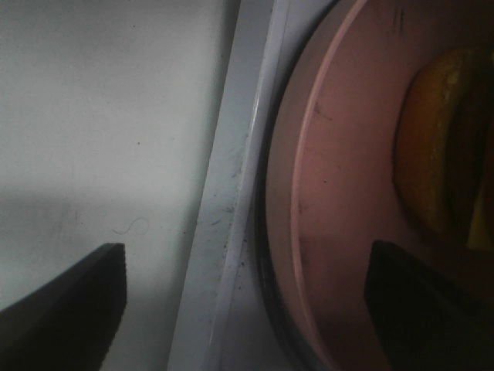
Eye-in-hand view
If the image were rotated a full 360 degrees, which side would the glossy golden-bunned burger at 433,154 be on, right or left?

right

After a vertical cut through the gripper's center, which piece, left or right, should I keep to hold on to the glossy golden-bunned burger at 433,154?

right

